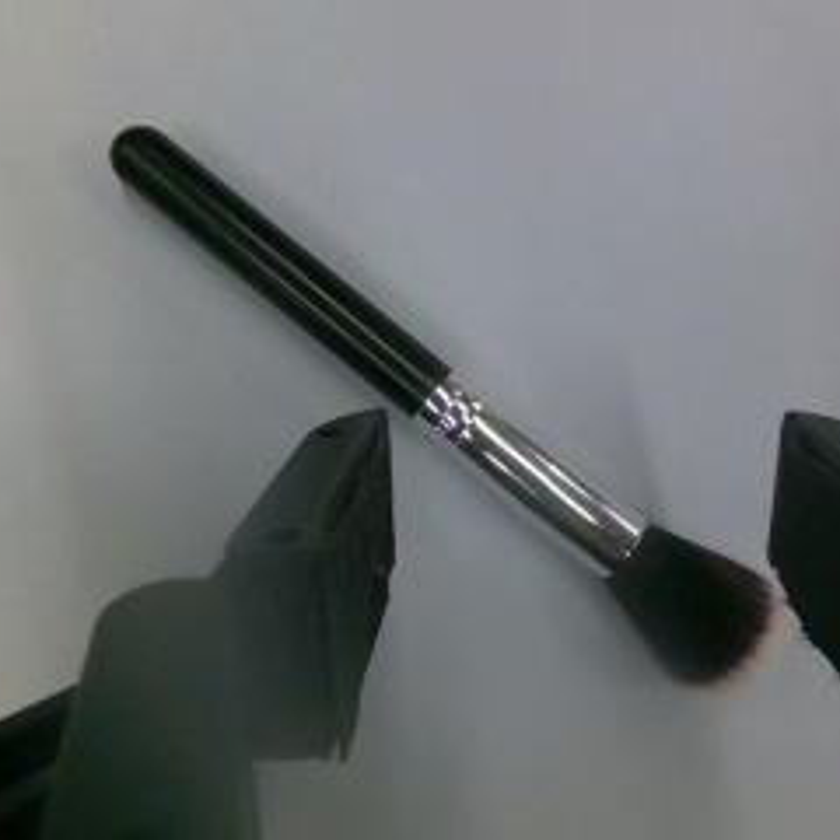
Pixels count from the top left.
- Any idea how wide the shiny silver ferrule is?
- 0.5 inches
- How much is the distance from the shiny silver ferrule at (593,519) to the black-handled brush at (694,600)?
Options: 1.7 inches | 0.9 inches
- 0.9 inches
- For this image, determine the depth of the black-handled brush.
Options: 15.2 inches | 5.5 inches | 9.1 inches | 25.3 inches
- 5.5 inches
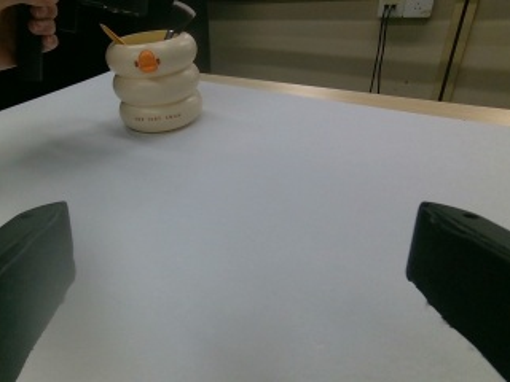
- Any idea how wide the cup is?
Options: 2.4 inches | 3.8 inches
- 3.8 inches
- How much is the distance from the brush at (177,19) to the cup at (150,61)?
Options: 3.1 inches | 5.0 inches
- 3.1 inches
- For this image, determine the depth of the brush at (177,19).
Options: 8.3 inches | 15.5 inches
- 15.5 inches
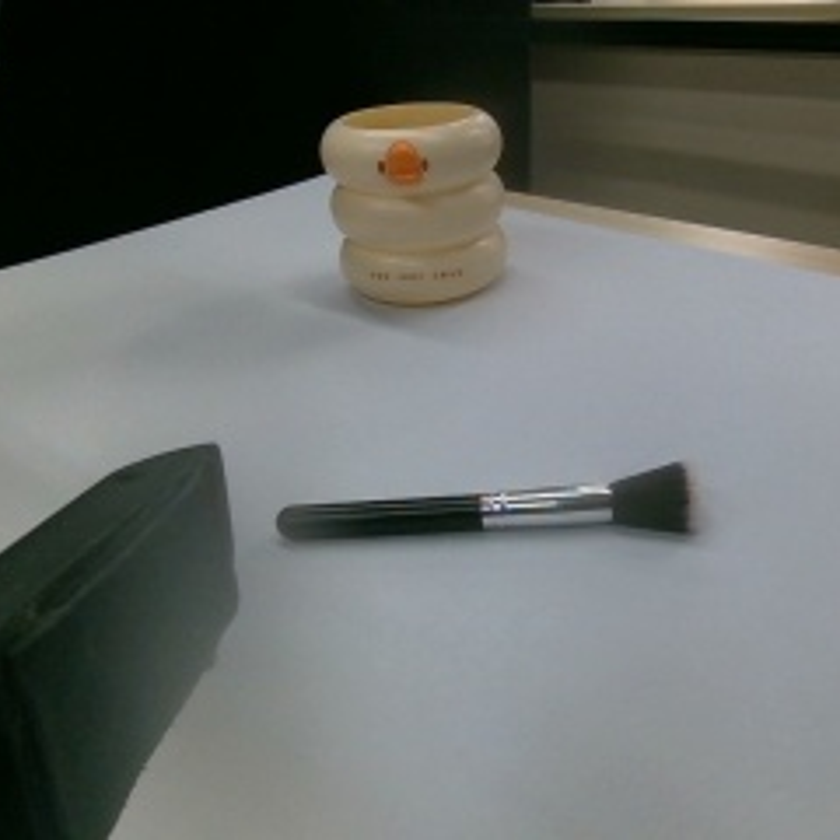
- How much is the distance from the cup at (411,152) to the makeup brush at (642,502)?
Options: 14.9 inches | 9.2 inches
- 9.2 inches
- For this image, determine the depth of the cup.
Options: 23.8 inches | 15.5 inches
- 15.5 inches
